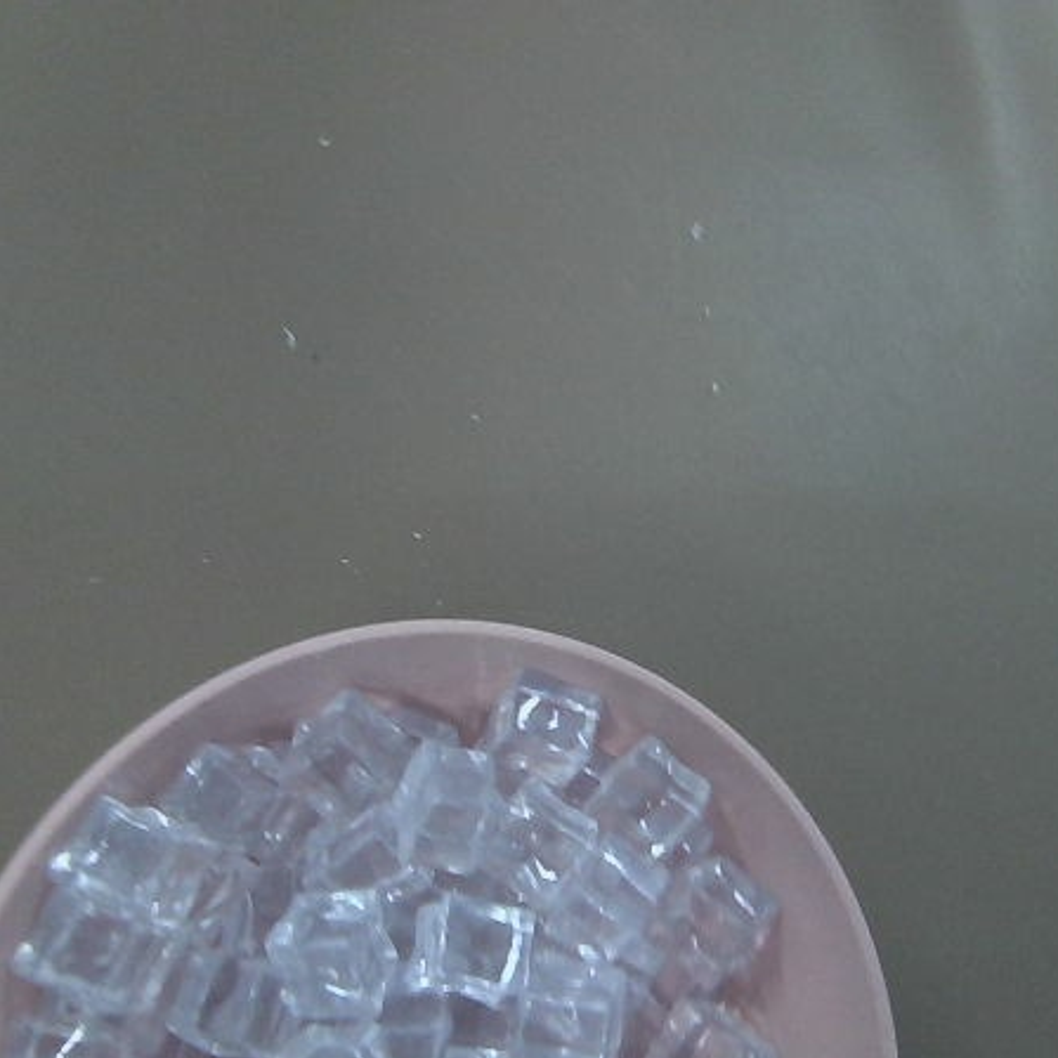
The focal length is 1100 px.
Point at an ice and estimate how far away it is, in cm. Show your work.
Pixel: (329, 945)
Endpoints: (268, 955), (395, 955)
Span in pixels = 395 - 268 = 127 px
Physical span ≈ 2.9 cm
Distance = focal length * physical span / span in pixels = 1100 * 2.9 / 127 = 25.1 cm
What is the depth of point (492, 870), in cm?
26.9
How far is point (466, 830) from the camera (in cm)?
26.9
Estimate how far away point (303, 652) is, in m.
0.250
